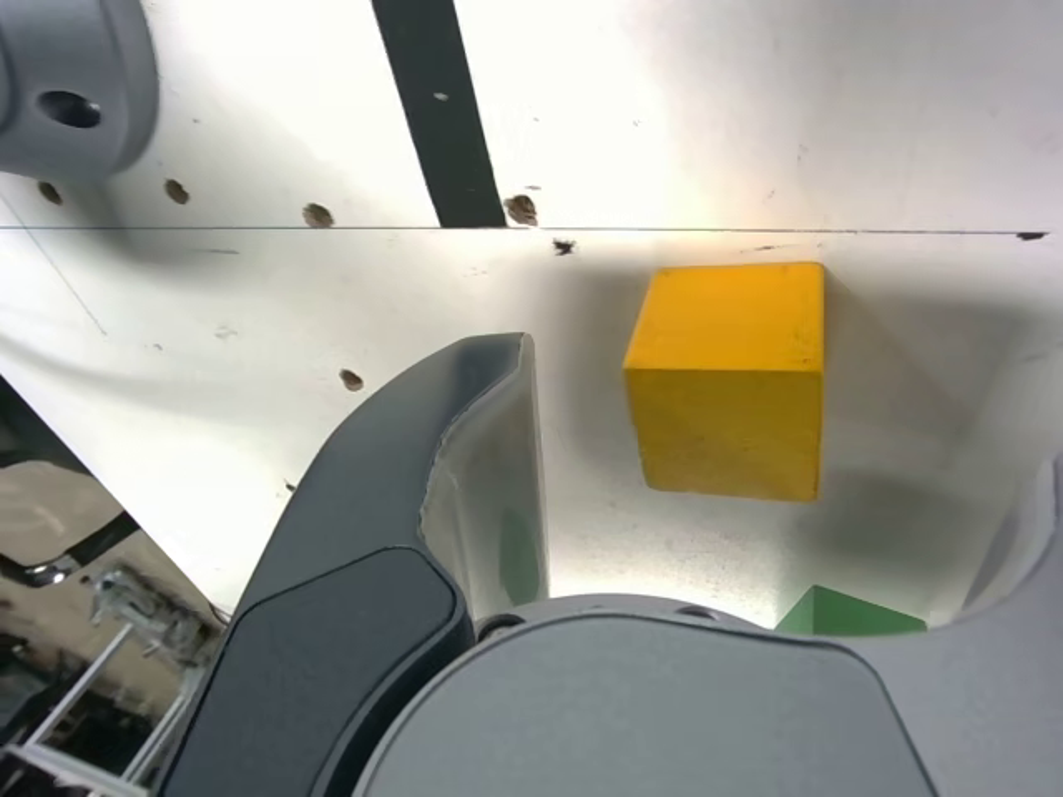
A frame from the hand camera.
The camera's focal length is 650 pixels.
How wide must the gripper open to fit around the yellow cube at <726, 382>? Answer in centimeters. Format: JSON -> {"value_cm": 3.9}
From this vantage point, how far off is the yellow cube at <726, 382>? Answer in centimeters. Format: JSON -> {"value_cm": 13.3}
